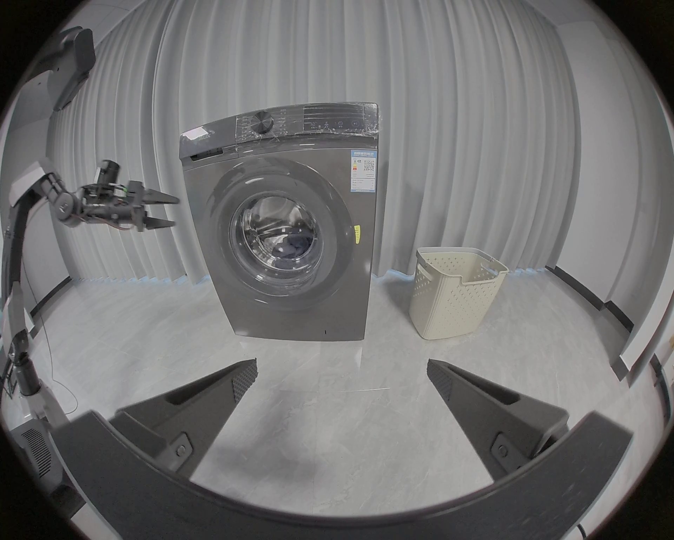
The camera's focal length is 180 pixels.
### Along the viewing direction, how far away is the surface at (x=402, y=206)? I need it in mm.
Roughly 1060 millimetres

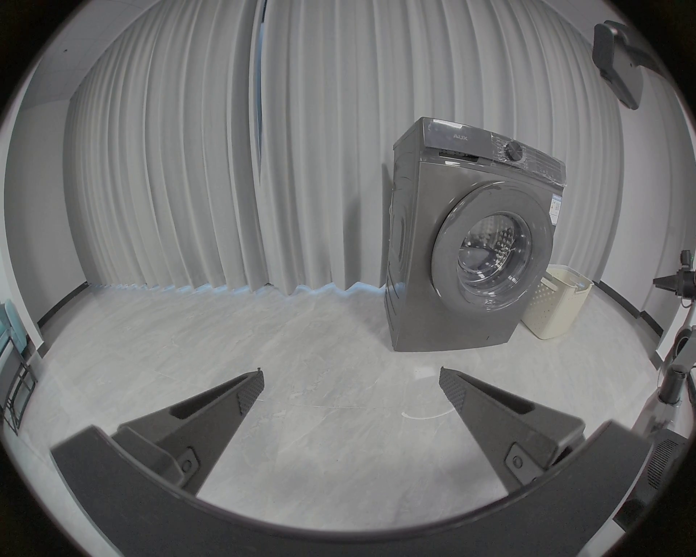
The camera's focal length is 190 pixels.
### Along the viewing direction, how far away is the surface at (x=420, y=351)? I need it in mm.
Roughly 757 millimetres

